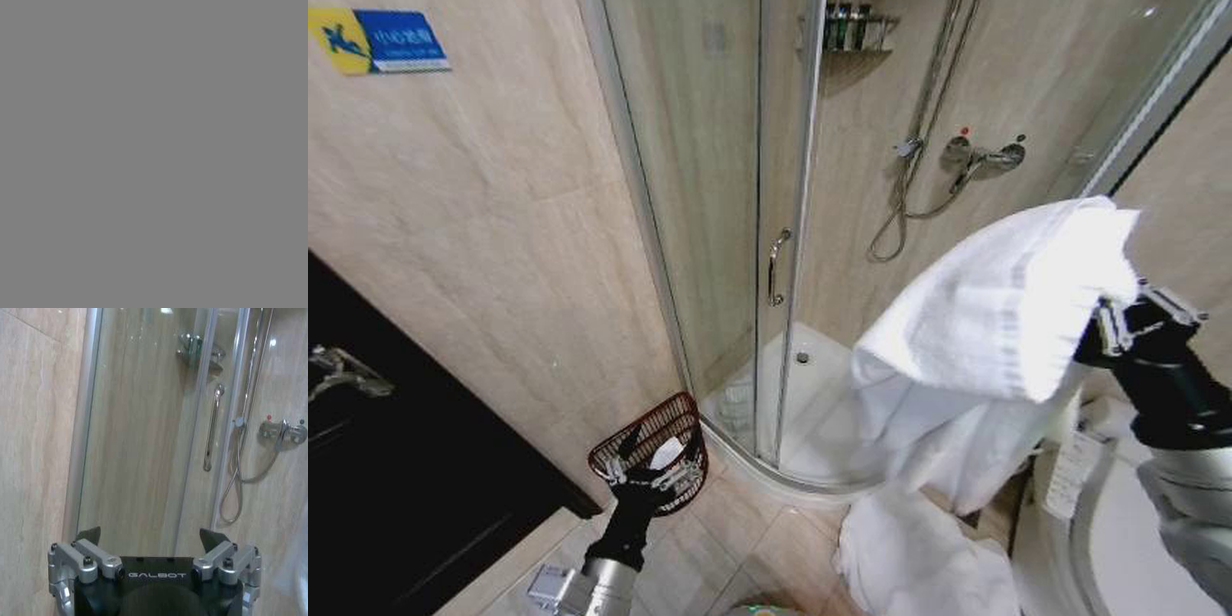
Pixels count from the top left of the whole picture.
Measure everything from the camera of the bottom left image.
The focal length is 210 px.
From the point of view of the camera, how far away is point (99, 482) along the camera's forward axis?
0.663 meters

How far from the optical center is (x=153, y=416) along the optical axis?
562 millimetres

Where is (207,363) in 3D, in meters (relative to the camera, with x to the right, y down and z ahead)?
(0.130, -0.181, 0.524)

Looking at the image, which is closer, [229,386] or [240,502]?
[229,386]

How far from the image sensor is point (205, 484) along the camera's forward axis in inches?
20.64

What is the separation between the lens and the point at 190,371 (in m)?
0.544

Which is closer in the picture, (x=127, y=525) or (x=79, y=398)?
(x=127, y=525)

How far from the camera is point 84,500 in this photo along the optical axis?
0.688 meters

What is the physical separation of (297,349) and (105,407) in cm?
100.8

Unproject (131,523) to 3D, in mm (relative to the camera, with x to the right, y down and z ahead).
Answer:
(-62, 127, 577)

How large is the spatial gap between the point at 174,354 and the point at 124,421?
0.193 metres

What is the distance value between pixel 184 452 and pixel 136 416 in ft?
0.492

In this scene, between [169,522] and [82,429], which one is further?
[82,429]

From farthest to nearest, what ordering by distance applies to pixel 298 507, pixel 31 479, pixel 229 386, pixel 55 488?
pixel 298 507 → pixel 55 488 → pixel 31 479 → pixel 229 386

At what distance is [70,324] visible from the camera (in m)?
0.624

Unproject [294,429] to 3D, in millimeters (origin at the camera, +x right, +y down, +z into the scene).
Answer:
(678, -120, 1055)

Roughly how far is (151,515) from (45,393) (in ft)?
1.309

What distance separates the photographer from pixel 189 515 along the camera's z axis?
0.533 m

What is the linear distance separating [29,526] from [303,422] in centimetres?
122.6

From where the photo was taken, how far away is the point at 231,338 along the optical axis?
0.519m

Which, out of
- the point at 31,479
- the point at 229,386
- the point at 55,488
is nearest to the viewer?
the point at 229,386

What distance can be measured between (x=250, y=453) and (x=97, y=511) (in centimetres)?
86.8

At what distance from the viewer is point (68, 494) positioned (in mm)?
684
